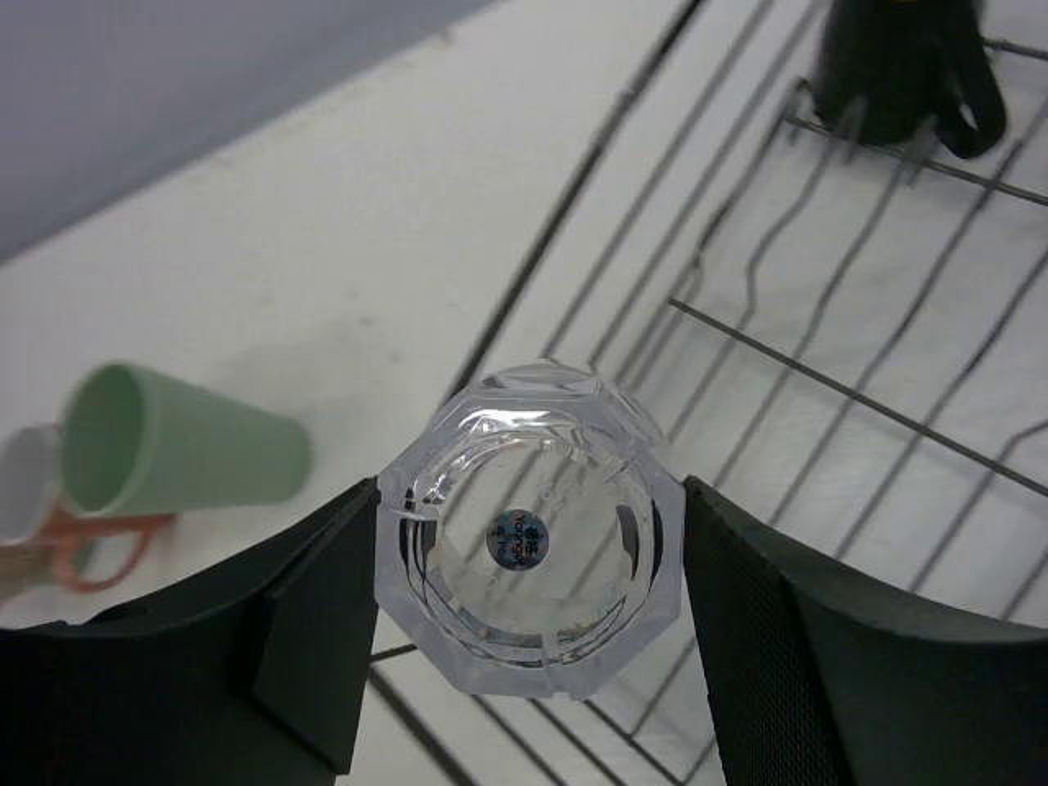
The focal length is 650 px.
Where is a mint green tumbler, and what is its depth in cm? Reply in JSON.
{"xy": [154, 442], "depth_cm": 32.8}
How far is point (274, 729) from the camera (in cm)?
8.3
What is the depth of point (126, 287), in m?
0.581
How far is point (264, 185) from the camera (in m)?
0.525
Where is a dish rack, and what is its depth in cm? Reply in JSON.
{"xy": [816, 303], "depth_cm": 32.0}
